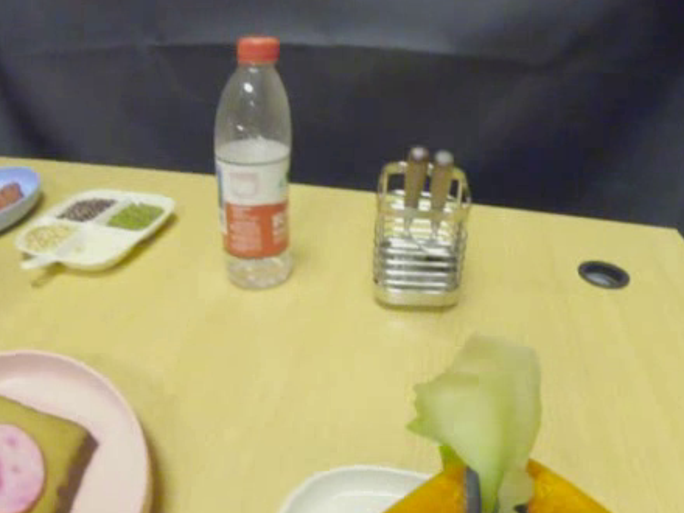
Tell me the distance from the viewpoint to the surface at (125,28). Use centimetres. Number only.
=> 71.9
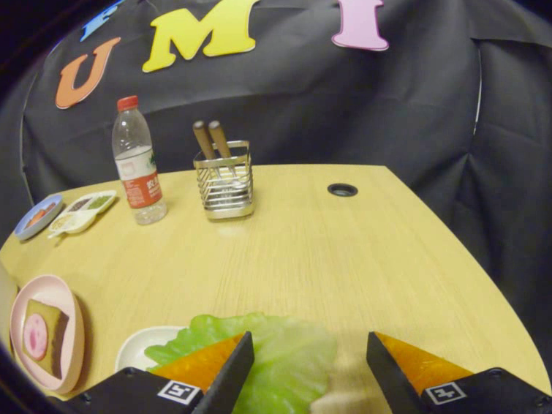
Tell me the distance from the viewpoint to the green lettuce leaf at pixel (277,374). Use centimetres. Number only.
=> 12.8
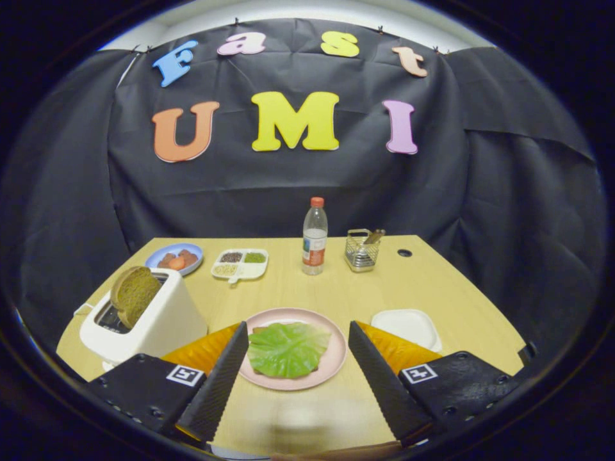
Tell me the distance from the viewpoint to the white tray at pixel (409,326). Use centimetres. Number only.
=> 35.6
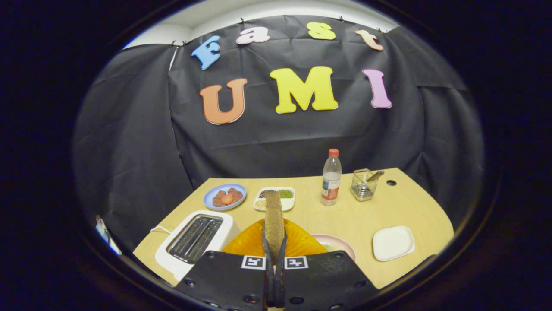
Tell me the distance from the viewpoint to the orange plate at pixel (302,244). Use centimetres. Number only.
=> 8.8
